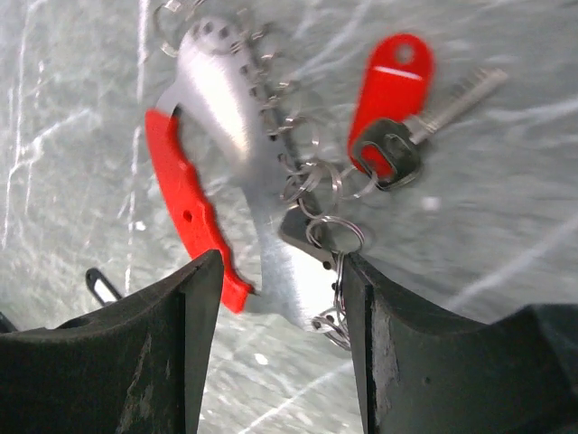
<question>Which is the more faraway one, the spot at pixel (250,77) or the red-headed key near (390,86)?</question>
<answer>the spot at pixel (250,77)</answer>
<question>Which is the more faraway one, the spot at pixel (433,351) or the spot at pixel (78,129)?</question>
<answer>the spot at pixel (78,129)</answer>
<question>Which is the more faraway one, the spot at pixel (312,292) or the spot at pixel (85,197)?</question>
<answer>the spot at pixel (85,197)</answer>
<question>Which is the more faraway one, the spot at pixel (424,257) or the spot at pixel (452,51)?</question>
<answer>the spot at pixel (424,257)</answer>
<question>If I drew a straight line from the red-headed key near (390,86) to the spot at pixel (85,197), how long would it be (inches)?</question>
<answer>about 9.0 in</answer>
<question>how far away is the spot at pixel (424,257) from the spot at pixel (312,292)
Give it in inches.</question>
<answer>about 2.2 in</answer>
